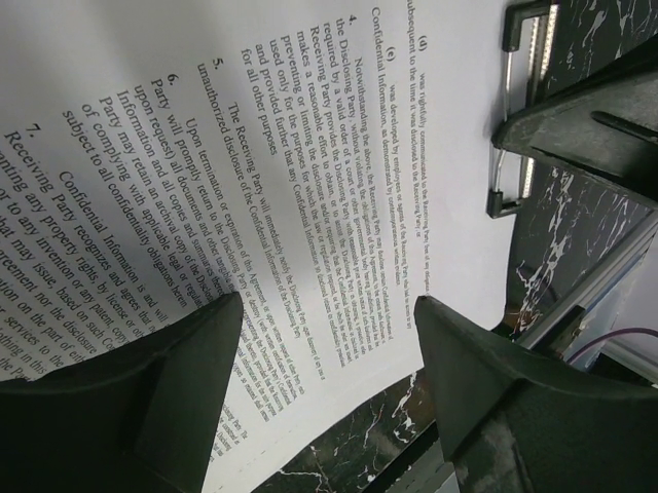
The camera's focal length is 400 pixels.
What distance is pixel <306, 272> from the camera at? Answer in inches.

6.4 inches

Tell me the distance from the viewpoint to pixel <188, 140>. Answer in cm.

11.2 centimetres

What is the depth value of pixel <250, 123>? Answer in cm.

12.0 centimetres

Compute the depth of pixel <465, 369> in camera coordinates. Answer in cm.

9.5 centimetres

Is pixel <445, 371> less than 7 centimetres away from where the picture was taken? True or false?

False

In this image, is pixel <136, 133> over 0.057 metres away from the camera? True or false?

True

